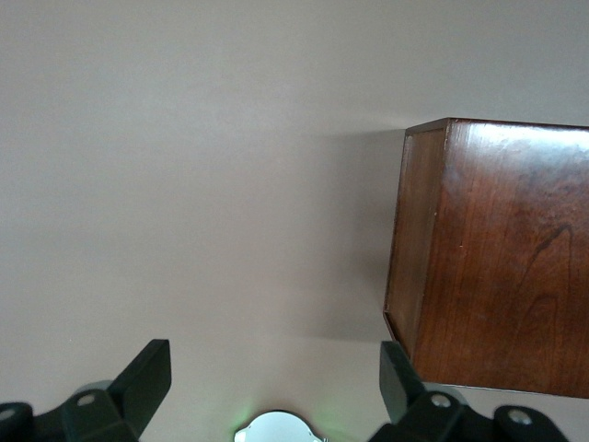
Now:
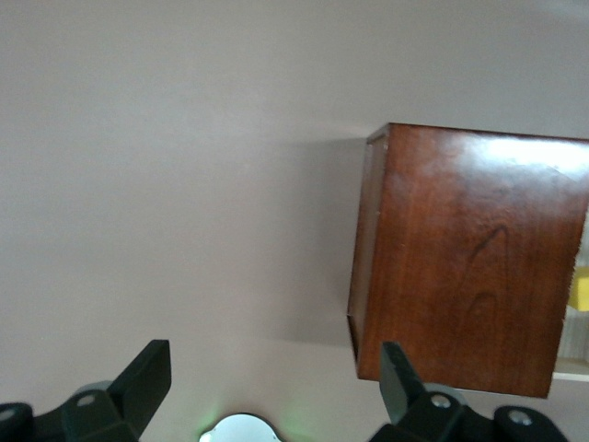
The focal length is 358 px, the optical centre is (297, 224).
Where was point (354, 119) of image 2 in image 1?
[393, 109]
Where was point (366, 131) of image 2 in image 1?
[405, 122]
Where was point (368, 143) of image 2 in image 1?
[408, 134]
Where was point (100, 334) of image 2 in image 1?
[130, 335]
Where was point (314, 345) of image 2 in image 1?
[349, 342]
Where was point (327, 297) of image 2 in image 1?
[363, 294]
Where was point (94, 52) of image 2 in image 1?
[115, 42]
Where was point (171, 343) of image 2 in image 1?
[203, 343]
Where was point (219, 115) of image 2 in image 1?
[249, 107]
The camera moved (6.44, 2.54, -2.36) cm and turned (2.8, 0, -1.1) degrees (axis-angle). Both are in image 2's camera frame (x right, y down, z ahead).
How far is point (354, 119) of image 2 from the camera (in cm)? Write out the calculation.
Match in image 1: (393, 109)
Lens distortion: small
Without the rotation = (393, 109) rotated by (-2.8, 0, 1.1) degrees = (394, 130)
Parallax in x = 394 − 354 = 40 px
Pixels from centre = 394 − 297 = 97 px
Depth = (focal length × move right − pixels from centre × move ahead) ÷ parallax = (358 × 6.44 − 97 × (-2.36)) ÷ 40 = (2305.52 − (-228.92)) ÷ 40 = 2534.44 ÷ 40 = 63.4 cm
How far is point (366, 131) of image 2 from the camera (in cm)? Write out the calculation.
Match in image 1: (405, 122)
Lens distortion: small
Without the rotation = (405, 122) rotated by (-2.8, 0, 1.1) degrees = (405, 143)
Parallax in x = 405 − 366 = 39 px
Pixels from centre = 405 − 297 = 108 px
Depth = (focal length × move right − pixels from centre × move ahead) ÷ parallax = (358 × 6.44 − 108 × (-2.36)) ÷ 39 = (2305.52 − (-254.88)) ÷ 39 = 2560.4 ÷ 39 = 65.7 cm
